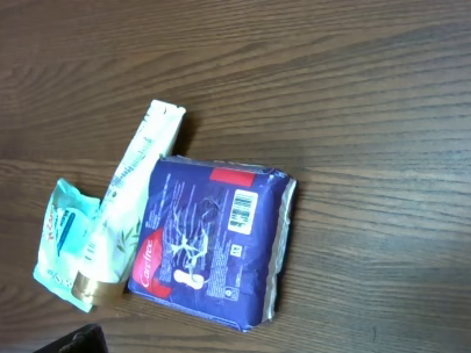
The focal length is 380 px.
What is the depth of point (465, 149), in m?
0.29
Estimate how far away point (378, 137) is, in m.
0.32
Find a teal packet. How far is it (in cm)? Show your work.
Pixel: (72, 207)
Endpoints: (61, 298), (70, 183)
Size in the image = sqrt((70 - 61)^2 + (298 - 183)^2) = 115 px
Actual size: about 13.1 cm
Distance from the camera = focal length * actual size / size in the image = 380 * 13.1 / 115 = 43.3 cm
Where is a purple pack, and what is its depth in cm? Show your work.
Pixel: (216, 215)
Endpoints: (197, 316), (225, 163)
Size in the image = sqrt((225 - 197)^2 + (316 - 163)^2) = 156 px
Actual size: about 12.6 cm
Distance from the camera = focal length * actual size / size in the image = 380 * 12.6 / 156 = 30.7 cm
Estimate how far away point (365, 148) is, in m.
0.32
